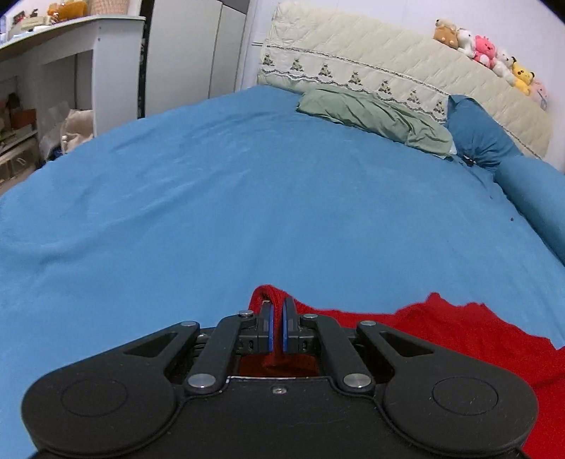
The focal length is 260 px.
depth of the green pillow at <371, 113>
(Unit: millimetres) 828mm from the camera.
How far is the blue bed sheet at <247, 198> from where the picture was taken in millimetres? Estimated at 320mm.
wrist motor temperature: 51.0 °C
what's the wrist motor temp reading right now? The wrist motor is at 51.0 °C.
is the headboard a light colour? yes, it's cream
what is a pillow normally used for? resting your head on
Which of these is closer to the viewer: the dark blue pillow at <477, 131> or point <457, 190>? Point <457, 190> is in front.
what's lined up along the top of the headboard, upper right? small plush toys
